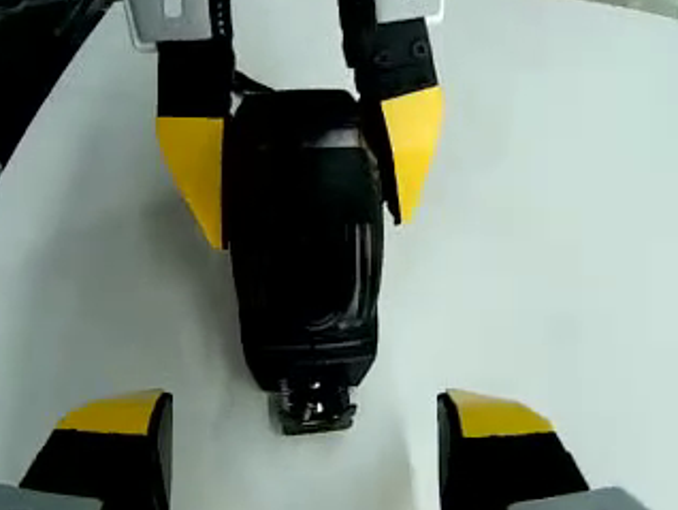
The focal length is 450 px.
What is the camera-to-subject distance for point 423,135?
0.139m

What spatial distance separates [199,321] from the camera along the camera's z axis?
0.175 m

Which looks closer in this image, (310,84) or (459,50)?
(310,84)

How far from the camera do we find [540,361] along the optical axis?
0.171m

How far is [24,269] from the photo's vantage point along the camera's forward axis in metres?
0.180

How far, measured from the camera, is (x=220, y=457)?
0.142m

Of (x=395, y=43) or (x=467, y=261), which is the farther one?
(x=467, y=261)

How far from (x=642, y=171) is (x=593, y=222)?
7.9 cm

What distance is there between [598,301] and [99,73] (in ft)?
1.184

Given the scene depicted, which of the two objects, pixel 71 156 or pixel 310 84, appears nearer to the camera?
pixel 71 156

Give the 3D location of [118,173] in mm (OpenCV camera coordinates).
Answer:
(-121, -42, 224)

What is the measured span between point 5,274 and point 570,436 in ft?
0.849

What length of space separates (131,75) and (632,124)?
38.4 cm

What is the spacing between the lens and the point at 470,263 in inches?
7.88

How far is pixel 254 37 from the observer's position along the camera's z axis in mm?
329

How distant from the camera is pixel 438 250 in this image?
0.204 meters

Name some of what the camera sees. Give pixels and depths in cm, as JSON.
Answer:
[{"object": "blade hook", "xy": [312, 404], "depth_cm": 14.2}]

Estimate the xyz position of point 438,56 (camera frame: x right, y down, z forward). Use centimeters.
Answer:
(8.0, -15.0, 32.0)
